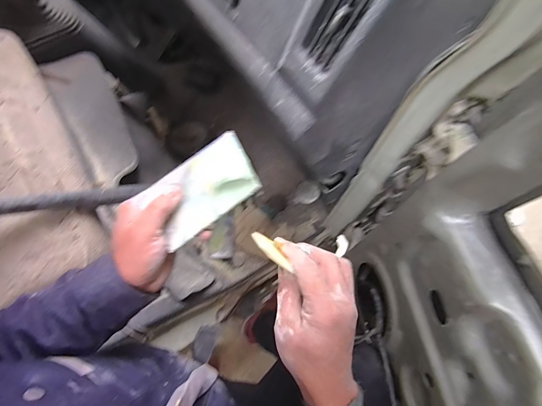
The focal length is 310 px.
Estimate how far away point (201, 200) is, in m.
0.35
